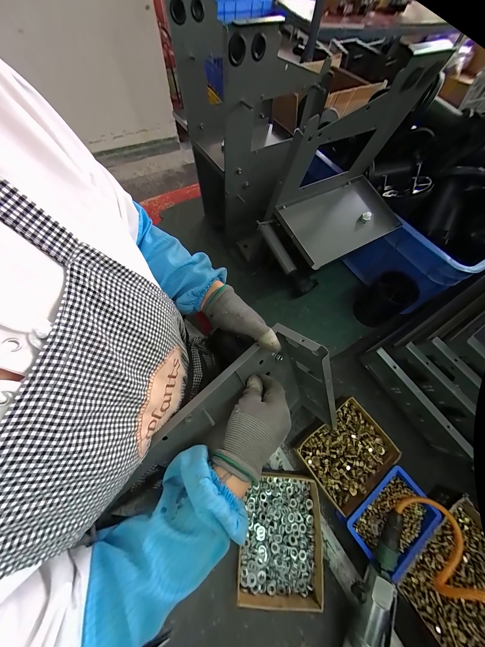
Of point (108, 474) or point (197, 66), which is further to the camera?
point (197, 66)

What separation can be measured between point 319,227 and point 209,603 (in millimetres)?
730

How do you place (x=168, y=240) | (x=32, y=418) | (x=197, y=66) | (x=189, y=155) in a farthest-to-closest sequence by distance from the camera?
(x=189, y=155) → (x=197, y=66) → (x=168, y=240) → (x=32, y=418)

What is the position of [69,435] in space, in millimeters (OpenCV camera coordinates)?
(-120, 77, 143)

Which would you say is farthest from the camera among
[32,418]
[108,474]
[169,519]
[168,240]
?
[168,240]

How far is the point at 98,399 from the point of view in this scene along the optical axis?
0.164 meters

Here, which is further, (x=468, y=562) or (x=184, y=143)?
(x=184, y=143)

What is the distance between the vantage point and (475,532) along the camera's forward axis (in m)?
0.388

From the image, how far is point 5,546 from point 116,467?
0.064 metres

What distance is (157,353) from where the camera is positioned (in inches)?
8.40

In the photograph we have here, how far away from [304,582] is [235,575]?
11.8 cm

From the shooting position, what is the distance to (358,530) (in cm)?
36.8

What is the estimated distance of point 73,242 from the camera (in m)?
0.152

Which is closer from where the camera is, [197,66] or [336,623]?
[336,623]

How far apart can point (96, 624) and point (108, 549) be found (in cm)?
4.3

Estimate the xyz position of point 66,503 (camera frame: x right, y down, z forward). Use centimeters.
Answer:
(-12.7, 13.0, 14.9)

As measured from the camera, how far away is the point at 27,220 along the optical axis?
0.133 metres

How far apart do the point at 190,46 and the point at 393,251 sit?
2.091 ft

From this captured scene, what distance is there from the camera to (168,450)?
28.5 cm

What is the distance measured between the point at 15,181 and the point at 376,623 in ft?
2.123

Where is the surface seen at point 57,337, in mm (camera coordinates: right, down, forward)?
(-123, 9, 138)

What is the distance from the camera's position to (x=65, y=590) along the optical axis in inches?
6.91

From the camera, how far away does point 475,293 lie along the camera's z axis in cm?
47.9
